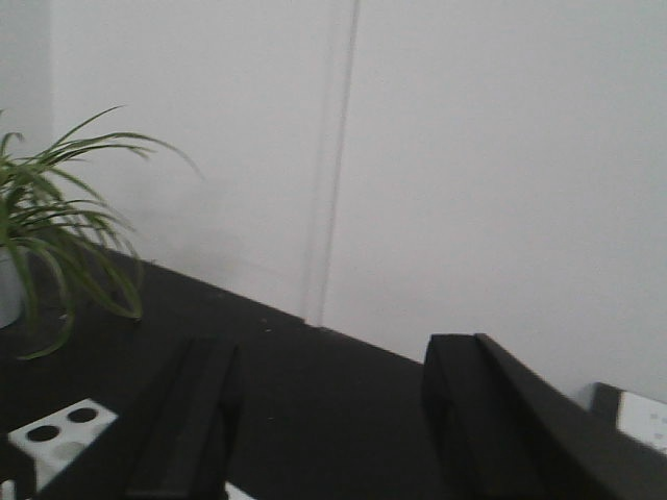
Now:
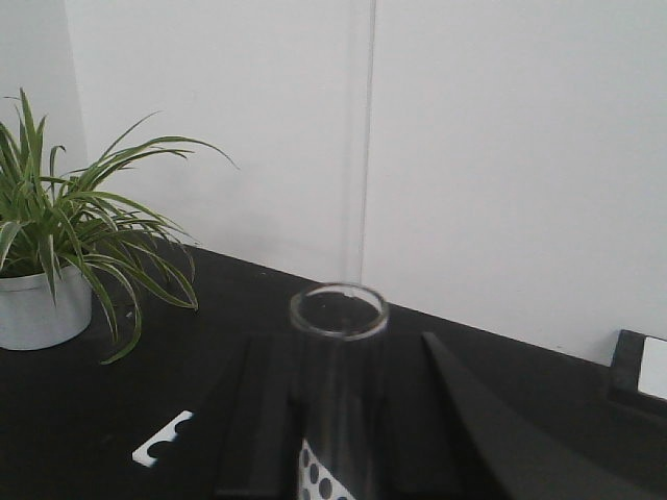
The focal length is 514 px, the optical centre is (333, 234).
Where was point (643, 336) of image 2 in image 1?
[619, 391]
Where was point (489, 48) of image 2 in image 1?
[471, 71]
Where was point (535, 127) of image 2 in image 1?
[513, 154]
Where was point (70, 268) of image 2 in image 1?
[2, 250]
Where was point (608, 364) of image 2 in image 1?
hidden
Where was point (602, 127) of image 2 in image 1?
[582, 158]
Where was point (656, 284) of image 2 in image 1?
[633, 332]
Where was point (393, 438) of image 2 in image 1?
on the gripper
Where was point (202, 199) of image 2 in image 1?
[167, 212]
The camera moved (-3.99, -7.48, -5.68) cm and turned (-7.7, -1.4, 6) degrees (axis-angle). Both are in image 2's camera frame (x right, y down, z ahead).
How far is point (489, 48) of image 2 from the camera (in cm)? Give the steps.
Match in image 1: (471, 71)
Lens distortion: small
Corrected for the turn = (471, 71) rotated by (7.7, 1.4, -6) degrees = (470, -26)
Disparity in y = -26 - 48 = -74 px
Pixels from centre = -26 - 234 = -260 px
Depth = (focal length · move down - pixels from centre · move ahead) / disparity = (514 · (-7.48) - (-260) · (-5.68)) / (-74) = (-3844.72 - 1476.8) / (-74) = -5321.52 / (-74) = 71.9 cm
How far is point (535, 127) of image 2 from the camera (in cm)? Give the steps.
Match in image 1: (513, 154)
Lens distortion: small
Corrected for the turn = (513, 154) rotated by (7.7, 1.4, -6) degrees = (520, 60)
Disparity in y = 60 - 127 = -67 px
Pixels from centre = 60 - 234 = -174 px
Depth = (focal length · move down - pixels from centre · move ahead) / disparity = (514 · (-7.48) - (-174) · (-5.68)) / (-67) = (-3844.72 - 988.32) / (-67) = -4833.04 / (-67) = 72.1 cm
